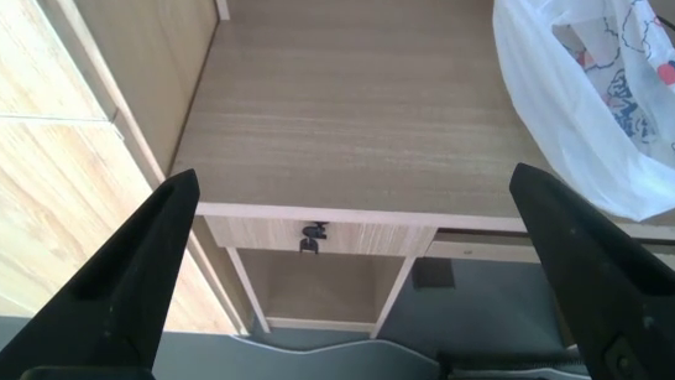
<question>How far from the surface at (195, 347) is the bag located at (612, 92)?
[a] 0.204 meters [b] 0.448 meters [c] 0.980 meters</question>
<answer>[c] 0.980 meters</answer>
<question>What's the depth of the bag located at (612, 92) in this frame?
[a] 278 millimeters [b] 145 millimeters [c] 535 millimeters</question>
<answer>[c] 535 millimeters</answer>
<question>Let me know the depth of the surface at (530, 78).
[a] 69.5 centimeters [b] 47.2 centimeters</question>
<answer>[b] 47.2 centimeters</answer>
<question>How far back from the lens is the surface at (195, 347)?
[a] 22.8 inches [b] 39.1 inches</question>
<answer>[b] 39.1 inches</answer>
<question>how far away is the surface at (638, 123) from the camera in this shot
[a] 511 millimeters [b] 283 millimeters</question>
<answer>[a] 511 millimeters</answer>
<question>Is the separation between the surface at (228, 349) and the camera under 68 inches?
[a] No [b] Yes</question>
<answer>[b] Yes</answer>
